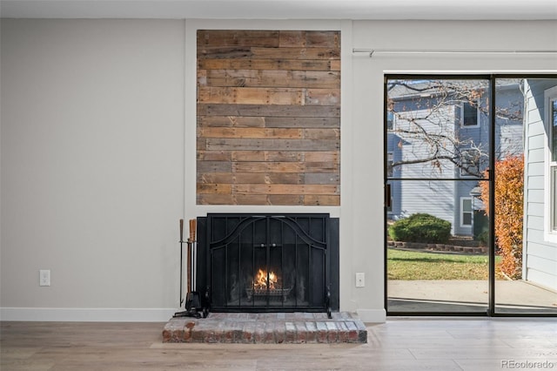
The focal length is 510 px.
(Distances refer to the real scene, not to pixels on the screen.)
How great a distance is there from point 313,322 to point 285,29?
2.34 metres

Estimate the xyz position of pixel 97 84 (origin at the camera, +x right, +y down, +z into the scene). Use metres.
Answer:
(-1.49, -0.83, 4.23)

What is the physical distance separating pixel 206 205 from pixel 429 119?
2012mm

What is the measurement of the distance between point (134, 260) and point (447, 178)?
2693 millimetres

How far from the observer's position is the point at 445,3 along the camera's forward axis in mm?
3854

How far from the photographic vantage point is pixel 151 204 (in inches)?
166

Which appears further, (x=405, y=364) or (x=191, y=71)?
(x=191, y=71)

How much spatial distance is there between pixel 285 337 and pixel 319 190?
1.22m

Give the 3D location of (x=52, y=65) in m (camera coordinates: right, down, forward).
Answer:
(-1.86, -0.99, 4.24)

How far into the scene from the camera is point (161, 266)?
13.9 feet

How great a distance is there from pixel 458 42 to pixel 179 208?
2.67 m

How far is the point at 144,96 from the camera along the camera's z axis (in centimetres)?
423

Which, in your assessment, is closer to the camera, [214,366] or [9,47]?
[214,366]

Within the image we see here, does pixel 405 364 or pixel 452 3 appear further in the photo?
pixel 452 3

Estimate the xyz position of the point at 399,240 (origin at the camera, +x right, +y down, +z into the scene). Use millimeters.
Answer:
(1018, 467, 4340)

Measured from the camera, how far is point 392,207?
4.34m

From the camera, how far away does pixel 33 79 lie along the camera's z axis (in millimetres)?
4238

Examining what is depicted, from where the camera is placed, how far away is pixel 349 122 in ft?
13.8

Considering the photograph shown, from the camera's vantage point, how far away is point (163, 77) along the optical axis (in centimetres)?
423

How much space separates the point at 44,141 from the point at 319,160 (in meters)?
2.27

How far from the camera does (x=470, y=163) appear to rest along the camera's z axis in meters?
4.33
